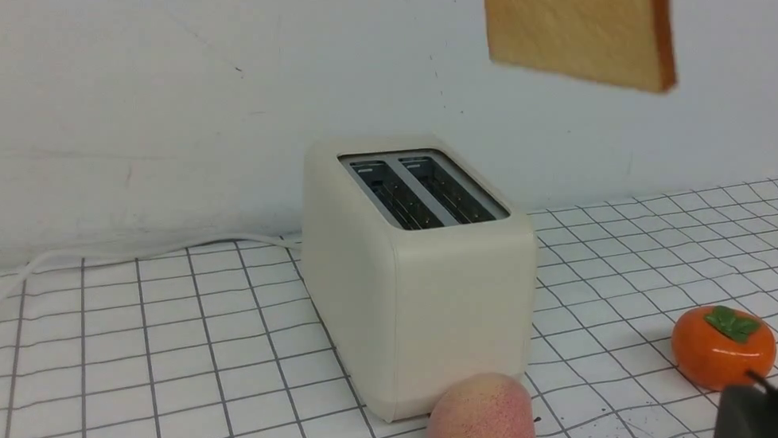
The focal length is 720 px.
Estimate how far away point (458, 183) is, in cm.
57.5
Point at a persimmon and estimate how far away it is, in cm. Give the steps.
Location: (724, 341)
Endpoints: (672, 348), (776, 348)
Size in the image = 776 - 672 = 104 px
Physical size ~ 8.6 cm
Distance = focal length * physical size / size in the image = 720 * 8.6 / 104 = 59.5 cm
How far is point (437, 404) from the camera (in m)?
0.51
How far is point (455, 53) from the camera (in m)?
0.79
